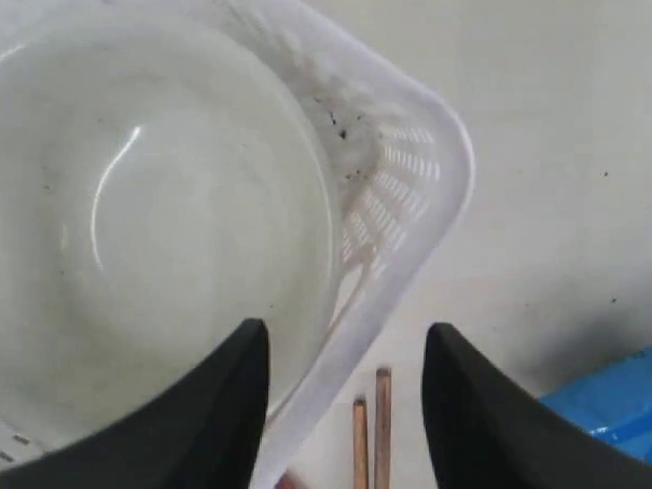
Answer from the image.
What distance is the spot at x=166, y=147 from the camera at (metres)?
It's roughly 0.206 metres from the lens.
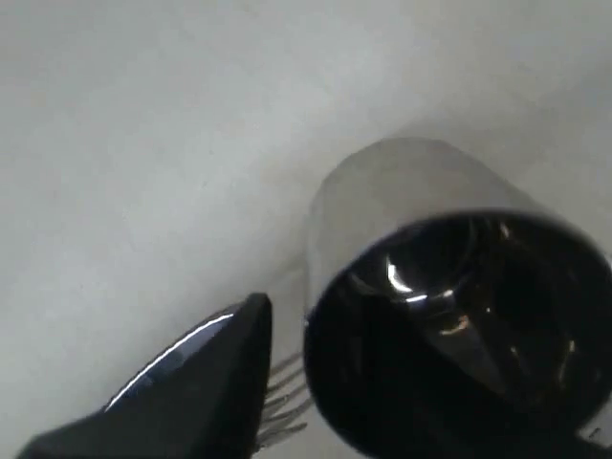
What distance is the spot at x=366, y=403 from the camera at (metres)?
It's roughly 0.111 metres from the lens.
